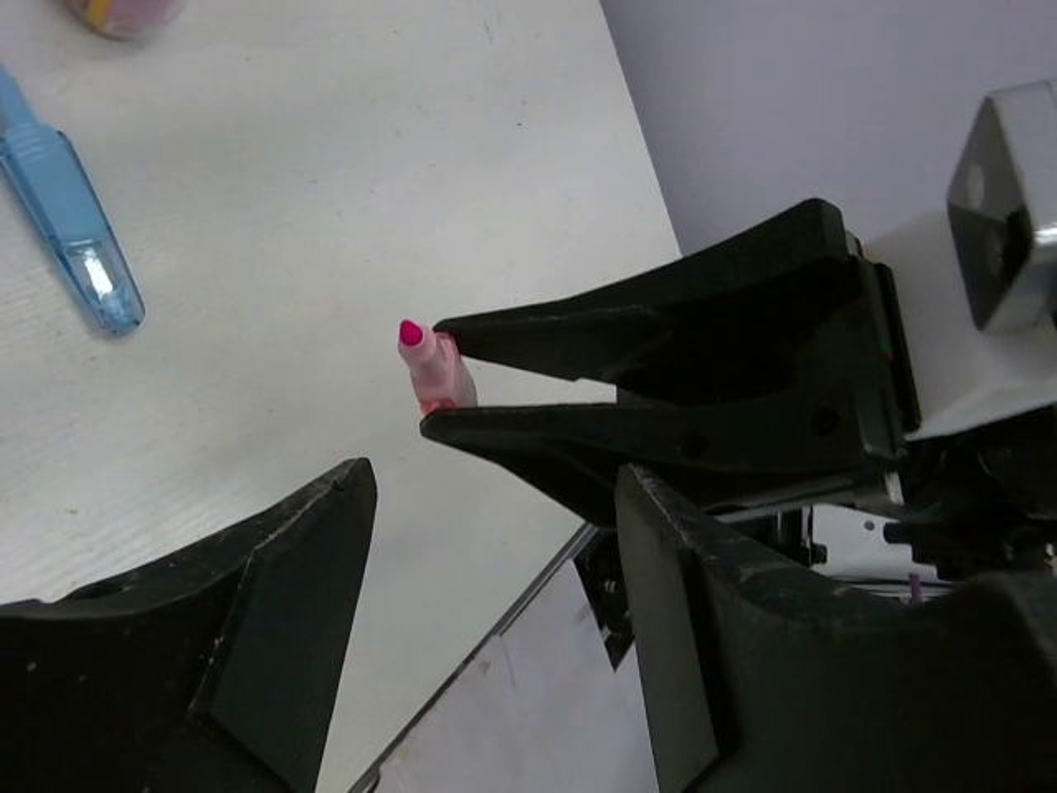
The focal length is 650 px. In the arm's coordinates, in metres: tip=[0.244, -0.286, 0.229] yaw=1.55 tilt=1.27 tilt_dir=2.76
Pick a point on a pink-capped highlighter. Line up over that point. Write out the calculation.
Pink-capped highlighter: at (441, 380)
Spot straight below the gripper: (148, 507)
Gap right in the image ≈ 0.016 m
Gap up in the image ≈ 0.031 m
Image right, in the arm's axes = (cos(yaw), sin(yaw)) = (cos(1.55), sin(1.55)) = (0.021, 1.000)
Image up, in the arm's axes = (-sin(yaw), cos(yaw)) = (-1.000, 0.021)
Move = gap right · image right + gap up · image up = 0.016 · (0.021, 1.000) + 0.031 · (-1.000, 0.021) = (-0.031, 0.017) m
Target = tip + move = (0.244, -0.286) + (-0.031, 0.017) = (0.213, -0.269) m
Distance to move = √((-0.031)² + 0.017²) = 0.035 m
Lined up to begin with (within 0.02 m)? 0.035 ≥ 0.02, so no
